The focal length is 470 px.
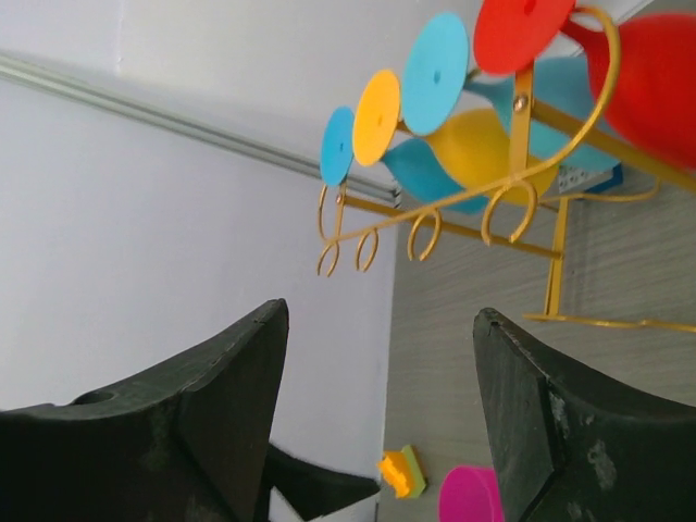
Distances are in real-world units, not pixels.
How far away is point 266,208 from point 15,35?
0.486 metres

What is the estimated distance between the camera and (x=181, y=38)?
753 mm

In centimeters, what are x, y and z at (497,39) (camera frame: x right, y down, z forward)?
(7.6, -11.3, 23.4)

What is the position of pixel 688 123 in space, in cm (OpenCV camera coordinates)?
(19.1, -7.7, 24.6)

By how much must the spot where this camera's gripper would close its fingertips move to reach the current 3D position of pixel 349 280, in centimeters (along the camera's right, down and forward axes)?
(-0.4, 2.5, 89.8)

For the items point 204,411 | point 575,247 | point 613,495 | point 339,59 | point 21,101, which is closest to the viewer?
point 613,495

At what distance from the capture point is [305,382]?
944mm

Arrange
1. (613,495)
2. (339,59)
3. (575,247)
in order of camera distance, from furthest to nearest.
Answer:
(339,59)
(575,247)
(613,495)

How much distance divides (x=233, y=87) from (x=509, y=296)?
23.36 inches

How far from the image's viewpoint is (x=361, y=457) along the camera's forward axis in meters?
0.954

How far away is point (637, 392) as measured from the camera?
3.04 inches

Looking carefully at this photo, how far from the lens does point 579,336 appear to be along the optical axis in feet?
1.781

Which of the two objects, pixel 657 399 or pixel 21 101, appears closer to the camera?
pixel 657 399

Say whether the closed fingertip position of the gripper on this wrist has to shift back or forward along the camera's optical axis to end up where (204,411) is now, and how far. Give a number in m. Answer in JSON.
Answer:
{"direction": "back", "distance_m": 0.064}

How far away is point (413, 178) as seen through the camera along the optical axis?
458 mm

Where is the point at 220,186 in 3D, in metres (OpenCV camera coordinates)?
(-0.255, -0.150, 0.970)

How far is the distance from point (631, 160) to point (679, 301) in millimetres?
271

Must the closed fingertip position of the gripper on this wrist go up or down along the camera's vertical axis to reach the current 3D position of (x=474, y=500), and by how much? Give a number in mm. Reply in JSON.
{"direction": "down", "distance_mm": 229}

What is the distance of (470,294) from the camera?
75.3cm

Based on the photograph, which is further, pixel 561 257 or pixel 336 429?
pixel 336 429

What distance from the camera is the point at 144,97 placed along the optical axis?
0.904 meters

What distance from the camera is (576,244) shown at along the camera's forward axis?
57.6 cm

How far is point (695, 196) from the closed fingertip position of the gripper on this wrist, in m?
0.465

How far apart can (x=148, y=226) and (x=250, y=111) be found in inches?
11.25

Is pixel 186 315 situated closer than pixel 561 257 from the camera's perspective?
No

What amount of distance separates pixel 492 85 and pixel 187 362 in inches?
10.36

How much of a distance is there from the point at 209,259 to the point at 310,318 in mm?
231
